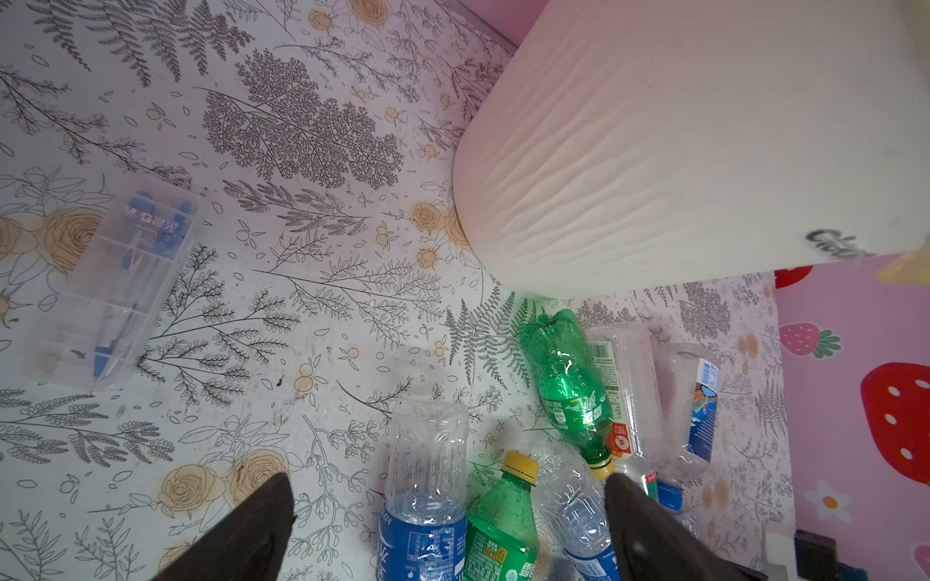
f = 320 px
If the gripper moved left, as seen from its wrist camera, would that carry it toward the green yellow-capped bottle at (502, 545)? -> no
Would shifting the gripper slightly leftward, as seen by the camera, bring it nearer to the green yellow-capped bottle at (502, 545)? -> no
